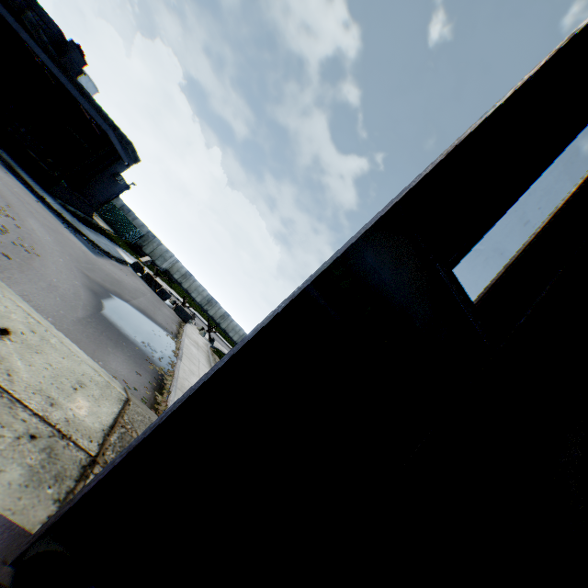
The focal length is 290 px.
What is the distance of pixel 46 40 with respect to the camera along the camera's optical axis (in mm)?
21234

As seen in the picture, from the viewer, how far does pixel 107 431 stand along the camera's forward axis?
488 cm

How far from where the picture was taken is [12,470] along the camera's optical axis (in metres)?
3.11

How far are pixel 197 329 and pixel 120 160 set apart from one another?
55.1ft

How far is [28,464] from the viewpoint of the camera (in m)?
3.30

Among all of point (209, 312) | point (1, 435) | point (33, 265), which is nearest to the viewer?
point (1, 435)

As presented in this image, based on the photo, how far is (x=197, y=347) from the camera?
21812 mm

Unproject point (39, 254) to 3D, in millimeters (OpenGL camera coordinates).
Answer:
(-9221, 1417, -10672)

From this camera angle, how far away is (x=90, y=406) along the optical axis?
503 cm

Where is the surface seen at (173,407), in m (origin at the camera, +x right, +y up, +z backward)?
(-1.18, -1.11, -2.88)

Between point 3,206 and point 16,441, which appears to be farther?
point 3,206

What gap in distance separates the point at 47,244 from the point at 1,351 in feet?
33.9

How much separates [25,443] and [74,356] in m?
2.68

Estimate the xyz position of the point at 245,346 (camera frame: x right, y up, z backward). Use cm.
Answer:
(-49, -54, -298)

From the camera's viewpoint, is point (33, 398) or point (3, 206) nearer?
point (33, 398)

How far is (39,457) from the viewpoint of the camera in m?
3.49

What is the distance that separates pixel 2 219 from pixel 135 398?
27.8 feet

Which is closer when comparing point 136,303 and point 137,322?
point 137,322

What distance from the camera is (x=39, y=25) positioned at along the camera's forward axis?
2192 cm

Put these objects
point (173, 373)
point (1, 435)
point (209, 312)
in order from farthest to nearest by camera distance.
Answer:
point (209, 312) > point (173, 373) > point (1, 435)

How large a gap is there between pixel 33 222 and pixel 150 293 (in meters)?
11.7

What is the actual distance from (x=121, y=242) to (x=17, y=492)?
3749 centimetres

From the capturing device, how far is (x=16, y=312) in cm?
534
